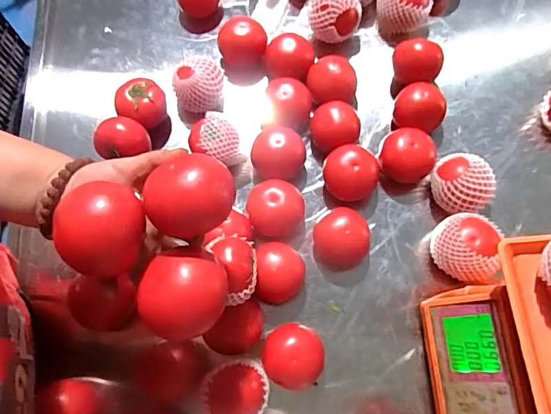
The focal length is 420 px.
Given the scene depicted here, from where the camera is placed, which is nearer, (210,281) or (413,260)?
(210,281)

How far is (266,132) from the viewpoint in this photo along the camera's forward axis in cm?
52.7

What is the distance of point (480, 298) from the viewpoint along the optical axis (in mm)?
427

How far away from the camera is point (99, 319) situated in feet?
1.537

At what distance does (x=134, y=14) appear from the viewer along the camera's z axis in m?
0.648

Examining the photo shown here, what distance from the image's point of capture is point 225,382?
41.6cm

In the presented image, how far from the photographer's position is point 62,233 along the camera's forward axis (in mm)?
308

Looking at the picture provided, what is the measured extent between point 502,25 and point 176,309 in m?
0.629

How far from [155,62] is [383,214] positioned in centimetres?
39.5

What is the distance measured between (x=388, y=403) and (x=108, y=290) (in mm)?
337

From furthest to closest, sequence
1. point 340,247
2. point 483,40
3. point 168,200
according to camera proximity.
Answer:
1. point 483,40
2. point 340,247
3. point 168,200

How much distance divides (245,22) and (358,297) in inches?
15.47

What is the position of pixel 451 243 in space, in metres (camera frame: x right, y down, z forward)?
(0.200, 0.042, 0.478)

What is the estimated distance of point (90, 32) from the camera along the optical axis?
2.057 ft

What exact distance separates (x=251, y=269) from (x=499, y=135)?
391mm

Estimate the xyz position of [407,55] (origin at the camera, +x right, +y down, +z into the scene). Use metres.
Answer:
(0.174, -0.199, 0.555)

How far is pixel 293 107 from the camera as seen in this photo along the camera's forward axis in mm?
564

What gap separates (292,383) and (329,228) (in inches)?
6.86

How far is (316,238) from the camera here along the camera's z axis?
0.502 metres

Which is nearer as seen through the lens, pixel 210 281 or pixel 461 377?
pixel 210 281

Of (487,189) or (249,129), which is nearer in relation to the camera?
(487,189)

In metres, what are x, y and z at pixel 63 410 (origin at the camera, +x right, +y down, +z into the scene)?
(-0.220, 0.211, 0.433)

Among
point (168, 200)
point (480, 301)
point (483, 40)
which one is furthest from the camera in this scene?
point (483, 40)
